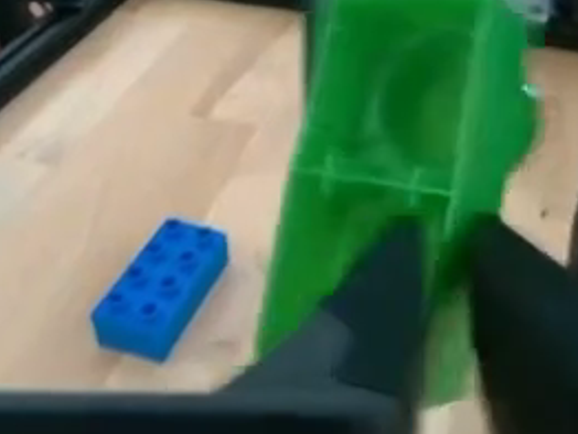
Physically, the blue block at (144, 311) is about six centimetres in length.
Between the green block at (420, 109) and the blue block at (144, 311), the object deeper in the scene is the blue block.
The blue block at (144, 311) measures four centimetres across.
